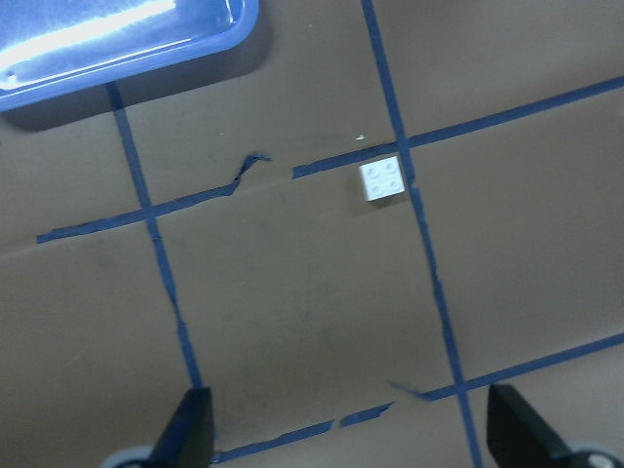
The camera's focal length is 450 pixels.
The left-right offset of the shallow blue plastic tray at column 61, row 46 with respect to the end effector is 23.4 centimeters to the left.
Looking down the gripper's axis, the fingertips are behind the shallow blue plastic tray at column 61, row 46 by 25.8 centimeters.
